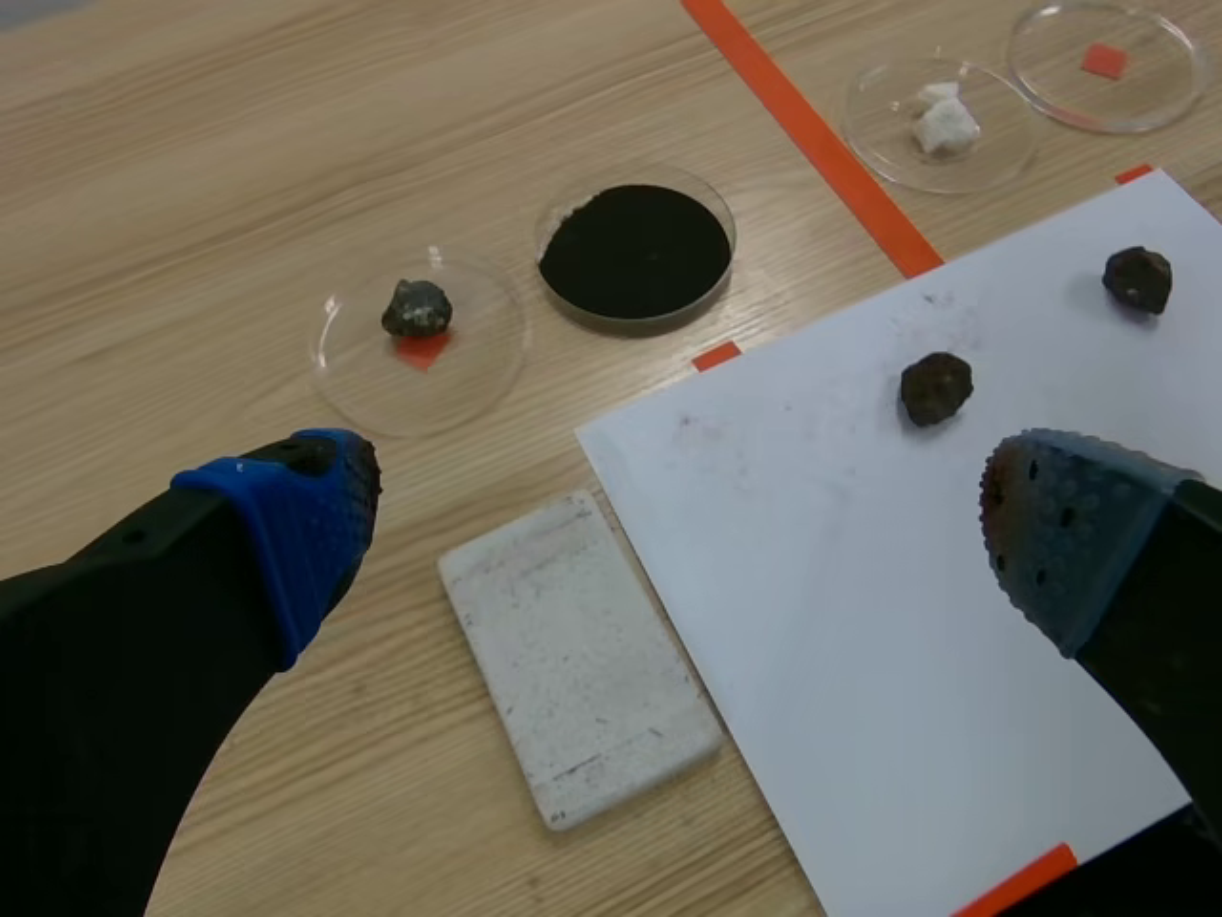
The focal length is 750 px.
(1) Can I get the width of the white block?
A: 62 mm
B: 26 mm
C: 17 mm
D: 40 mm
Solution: A
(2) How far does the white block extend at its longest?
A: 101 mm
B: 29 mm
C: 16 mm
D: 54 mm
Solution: A
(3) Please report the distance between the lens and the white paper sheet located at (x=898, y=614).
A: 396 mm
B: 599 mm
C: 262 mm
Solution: C
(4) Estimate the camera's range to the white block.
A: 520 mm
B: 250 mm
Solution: B
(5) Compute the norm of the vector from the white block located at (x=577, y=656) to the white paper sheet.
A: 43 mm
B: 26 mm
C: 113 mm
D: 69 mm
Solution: C
